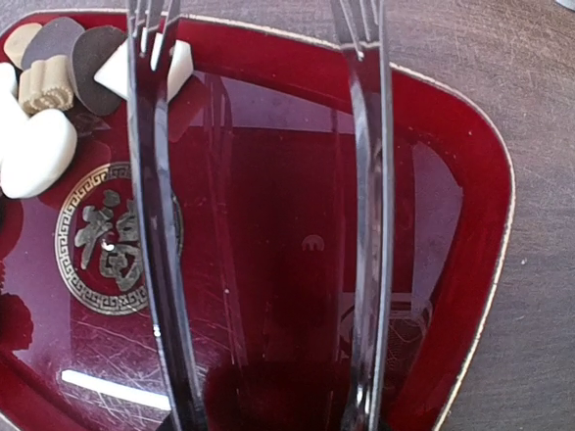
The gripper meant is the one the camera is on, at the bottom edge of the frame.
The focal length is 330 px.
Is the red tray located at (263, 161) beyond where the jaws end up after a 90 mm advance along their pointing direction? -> Nope
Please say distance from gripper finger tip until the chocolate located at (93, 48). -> 5.4 in
